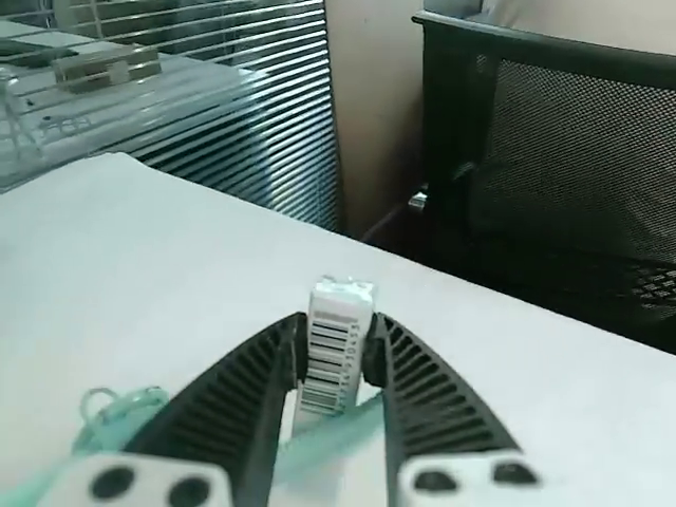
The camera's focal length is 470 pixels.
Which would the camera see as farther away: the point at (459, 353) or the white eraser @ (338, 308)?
The point at (459, 353)
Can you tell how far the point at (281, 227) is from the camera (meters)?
0.513 m
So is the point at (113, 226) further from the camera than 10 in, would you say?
Yep
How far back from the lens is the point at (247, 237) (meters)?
0.496 m
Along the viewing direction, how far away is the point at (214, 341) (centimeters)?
38.8 cm
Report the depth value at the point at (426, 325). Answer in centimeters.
41.3 cm
